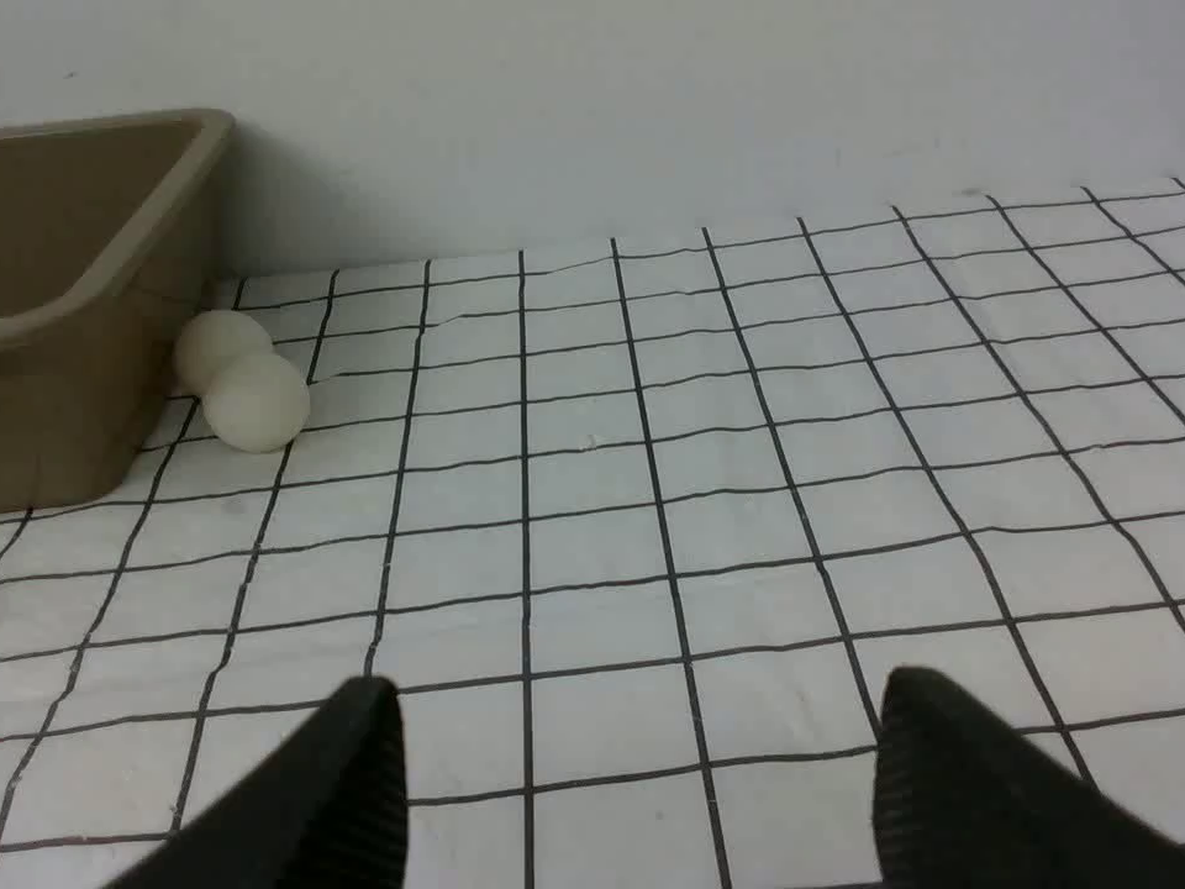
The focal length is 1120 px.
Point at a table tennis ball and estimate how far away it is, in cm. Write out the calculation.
Pixel: (222, 335)
Edges: (176, 370), (253, 321)
Apparent span = sqrt((253 - 176)^2 + (370 - 321)^2) = 91 px
Actual span ≈ 3.9 cm
Depth = focal length * actual span / apparent span = 1120 * 3.9 / 91 = 48.0 cm
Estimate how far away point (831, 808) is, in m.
0.28
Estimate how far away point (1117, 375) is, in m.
0.42
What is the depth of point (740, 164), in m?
0.56
